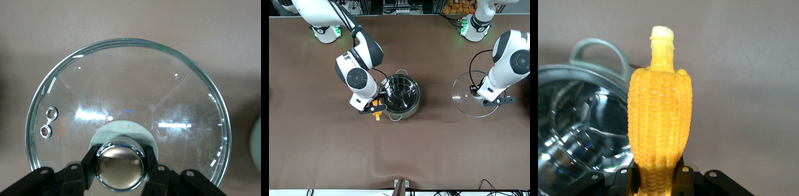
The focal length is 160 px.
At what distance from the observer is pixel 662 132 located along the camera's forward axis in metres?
0.108

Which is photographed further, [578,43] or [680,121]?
[578,43]

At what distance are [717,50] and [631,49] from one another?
0.534ft

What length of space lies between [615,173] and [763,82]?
0.304m

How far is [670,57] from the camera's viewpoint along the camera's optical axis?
0.116 m

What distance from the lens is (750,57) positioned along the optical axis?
0.293 metres

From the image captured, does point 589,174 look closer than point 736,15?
Yes

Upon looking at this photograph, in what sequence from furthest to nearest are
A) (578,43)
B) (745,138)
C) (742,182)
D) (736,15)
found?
(742,182)
(745,138)
(578,43)
(736,15)

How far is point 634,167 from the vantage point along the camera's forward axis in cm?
12.5

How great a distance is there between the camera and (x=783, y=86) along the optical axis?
30.3cm

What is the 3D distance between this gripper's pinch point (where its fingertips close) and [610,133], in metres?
0.179

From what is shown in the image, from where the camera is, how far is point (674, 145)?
0.114 m

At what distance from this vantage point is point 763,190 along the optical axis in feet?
1.199

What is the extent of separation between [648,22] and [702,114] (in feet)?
0.677

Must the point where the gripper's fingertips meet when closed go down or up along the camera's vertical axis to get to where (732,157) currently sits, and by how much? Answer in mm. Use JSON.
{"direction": "down", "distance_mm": 69}

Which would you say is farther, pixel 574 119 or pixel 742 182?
pixel 742 182

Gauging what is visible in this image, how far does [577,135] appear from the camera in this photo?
0.304m

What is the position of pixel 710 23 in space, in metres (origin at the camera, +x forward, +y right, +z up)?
(0.281, 0.073, 0.135)

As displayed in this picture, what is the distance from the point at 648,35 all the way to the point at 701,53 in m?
0.106

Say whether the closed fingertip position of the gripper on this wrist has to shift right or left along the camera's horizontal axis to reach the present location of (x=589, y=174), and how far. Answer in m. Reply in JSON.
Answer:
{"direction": "left", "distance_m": 0.045}

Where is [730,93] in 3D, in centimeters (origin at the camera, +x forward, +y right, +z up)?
(31.2, 12.0, 1.0)

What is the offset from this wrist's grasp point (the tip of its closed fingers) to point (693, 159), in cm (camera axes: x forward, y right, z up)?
(19.1, 6.4, -7.8)

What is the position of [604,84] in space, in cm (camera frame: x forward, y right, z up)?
(18.7, -7.7, 1.7)

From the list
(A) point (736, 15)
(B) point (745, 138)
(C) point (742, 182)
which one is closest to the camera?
(A) point (736, 15)

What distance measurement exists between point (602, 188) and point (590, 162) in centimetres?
23.6

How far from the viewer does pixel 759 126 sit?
32.7 cm

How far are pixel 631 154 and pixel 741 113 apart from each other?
0.233 m
